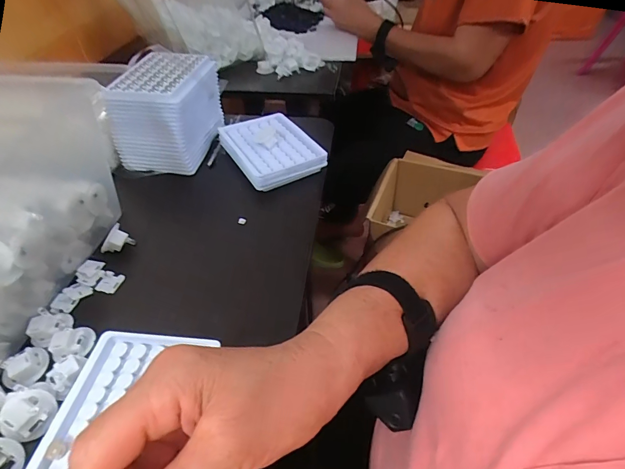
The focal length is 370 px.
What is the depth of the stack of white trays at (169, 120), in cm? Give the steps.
Edge pixels: (162, 52), (162, 173)
Actual size ≈ 15.6 cm
Apparent size = 173 − 52 = 121 px
Depth = focal length × actual size / apparent size = 370 × 15.6 / 121 = 47.7 cm
